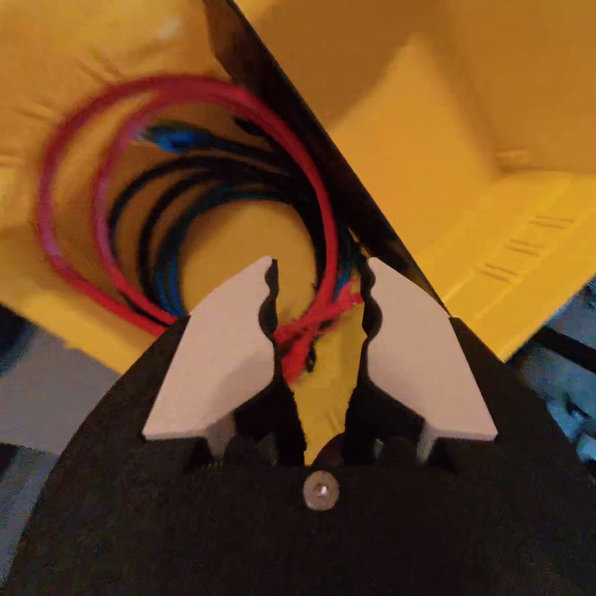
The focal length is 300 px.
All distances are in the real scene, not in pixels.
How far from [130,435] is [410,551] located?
0.06m

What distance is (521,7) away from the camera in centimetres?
14.6

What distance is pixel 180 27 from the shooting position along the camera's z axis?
117mm

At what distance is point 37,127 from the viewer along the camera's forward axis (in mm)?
110

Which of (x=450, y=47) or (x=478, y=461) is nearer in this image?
(x=478, y=461)

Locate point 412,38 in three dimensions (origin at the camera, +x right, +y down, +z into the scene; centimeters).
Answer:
(7.4, -16.7, 18.0)

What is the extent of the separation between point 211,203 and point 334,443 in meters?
0.16

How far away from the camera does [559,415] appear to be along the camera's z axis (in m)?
1.58

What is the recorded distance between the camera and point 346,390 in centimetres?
20.4

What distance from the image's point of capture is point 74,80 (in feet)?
0.34

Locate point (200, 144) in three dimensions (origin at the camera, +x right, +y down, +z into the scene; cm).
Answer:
(-5.2, -8.3, 16.4)

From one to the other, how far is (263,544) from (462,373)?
5.6 cm

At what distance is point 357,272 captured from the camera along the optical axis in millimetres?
219

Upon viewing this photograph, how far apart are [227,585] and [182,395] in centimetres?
3.7

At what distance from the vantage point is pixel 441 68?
7.50 inches

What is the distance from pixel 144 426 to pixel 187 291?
0.15 m

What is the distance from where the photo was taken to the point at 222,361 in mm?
81

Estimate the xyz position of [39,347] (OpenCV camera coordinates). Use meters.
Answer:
(-0.158, 0.029, 0.205)

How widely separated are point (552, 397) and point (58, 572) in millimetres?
2071

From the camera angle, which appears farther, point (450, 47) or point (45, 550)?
point (450, 47)

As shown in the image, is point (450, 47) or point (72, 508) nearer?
point (72, 508)
